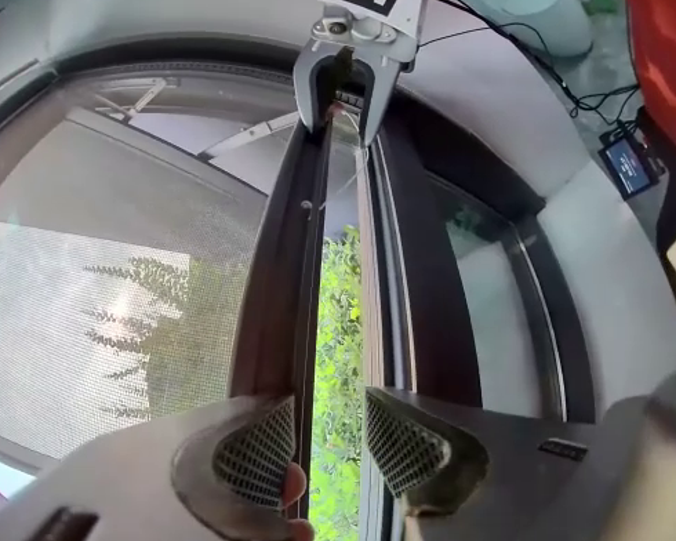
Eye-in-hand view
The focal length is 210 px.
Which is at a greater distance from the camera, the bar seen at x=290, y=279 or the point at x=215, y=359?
point at x=215, y=359

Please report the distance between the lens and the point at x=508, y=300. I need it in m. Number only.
0.564

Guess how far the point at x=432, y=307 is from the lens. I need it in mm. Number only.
151

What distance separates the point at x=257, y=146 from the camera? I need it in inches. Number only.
17.0

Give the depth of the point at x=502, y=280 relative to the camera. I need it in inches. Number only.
23.5

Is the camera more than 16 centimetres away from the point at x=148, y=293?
Yes

